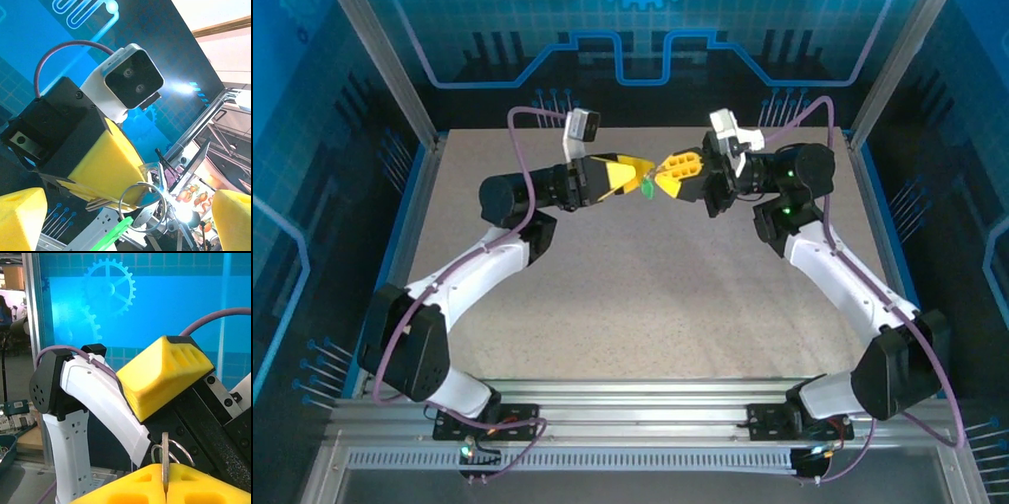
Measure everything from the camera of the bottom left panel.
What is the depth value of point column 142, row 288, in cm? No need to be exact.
Roughly 71 cm from the viewpoint.
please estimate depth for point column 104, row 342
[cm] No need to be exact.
That's 78 cm.
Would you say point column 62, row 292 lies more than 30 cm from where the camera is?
Yes
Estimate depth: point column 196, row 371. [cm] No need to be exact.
About 14 cm from the camera.
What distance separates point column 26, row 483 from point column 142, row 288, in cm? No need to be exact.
The distance is about 66 cm.
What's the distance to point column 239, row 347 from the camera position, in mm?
Looks like 663 mm.
